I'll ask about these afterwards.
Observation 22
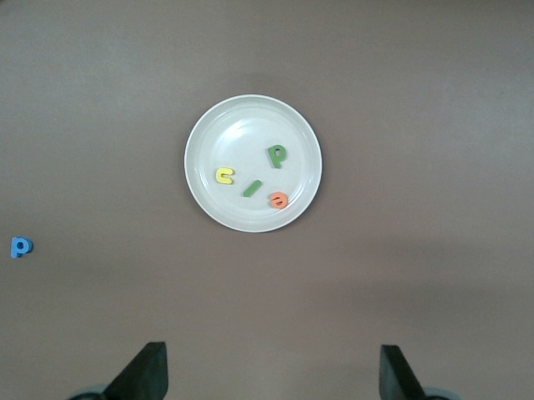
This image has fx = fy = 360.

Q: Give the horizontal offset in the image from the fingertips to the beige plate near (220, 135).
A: left by 0.104 metres
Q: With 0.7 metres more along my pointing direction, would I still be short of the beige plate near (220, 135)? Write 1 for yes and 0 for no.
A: 0
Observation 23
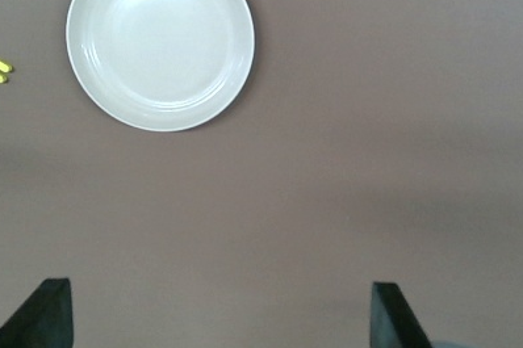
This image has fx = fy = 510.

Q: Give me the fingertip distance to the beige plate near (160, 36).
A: 0.426 metres
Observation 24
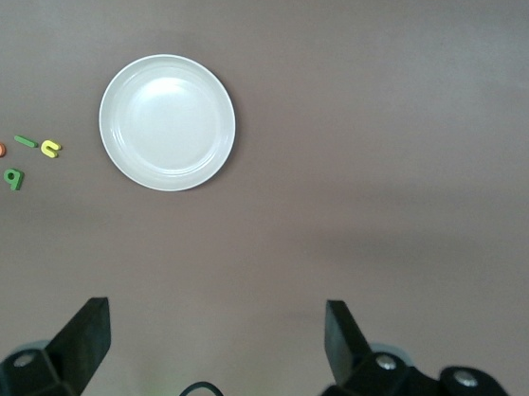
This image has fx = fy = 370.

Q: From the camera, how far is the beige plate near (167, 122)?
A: 0.554 metres
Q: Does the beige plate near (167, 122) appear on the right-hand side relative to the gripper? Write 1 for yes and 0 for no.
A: 0
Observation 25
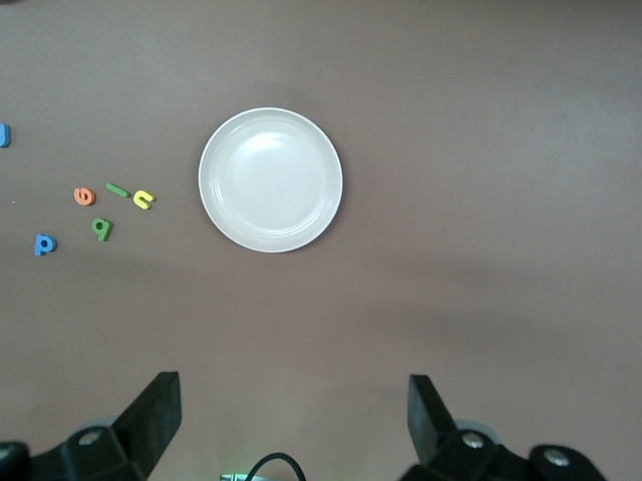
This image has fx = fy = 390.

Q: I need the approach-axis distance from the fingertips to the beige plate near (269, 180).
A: 0.406 metres
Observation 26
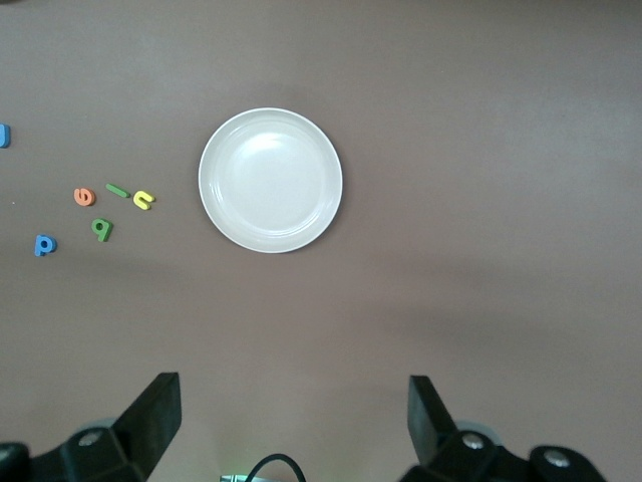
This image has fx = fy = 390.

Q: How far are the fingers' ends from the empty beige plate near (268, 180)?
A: 0.423 metres
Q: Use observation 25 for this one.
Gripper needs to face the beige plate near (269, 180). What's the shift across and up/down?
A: left by 0.063 metres and up by 0.102 metres
